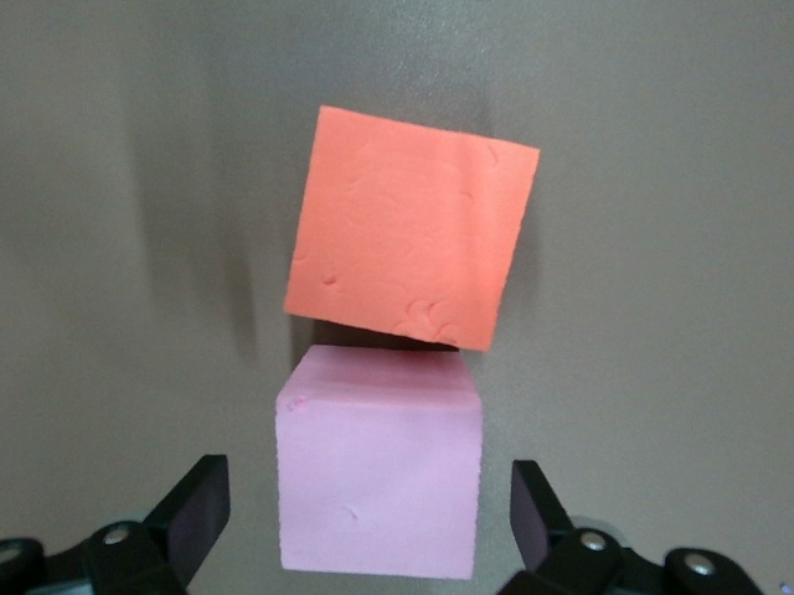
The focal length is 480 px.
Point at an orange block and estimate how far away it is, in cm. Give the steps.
Position in the image: (412, 213)
Edges: (303, 209), (512, 250)
Size in pixels = √((512 − 303)² + (250 − 209)²) = 213 px
Actual size ≈ 6.0 cm
Distance = focal length × actual size / size in pixels = 480 × 6.0 / 213 = 13.5 cm
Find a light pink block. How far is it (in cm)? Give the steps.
Position in the image: (379, 427)
Edges: (278, 456), (478, 466)
Size in pixels = √((478 − 278)² + (466 − 456)²) = 200 px
Actual size ≈ 6.1 cm
Distance = focal length × actual size / size in pixels = 480 × 6.1 / 200 = 14.6 cm
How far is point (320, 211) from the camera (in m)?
0.135
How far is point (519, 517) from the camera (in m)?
0.139
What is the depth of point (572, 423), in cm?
20.9
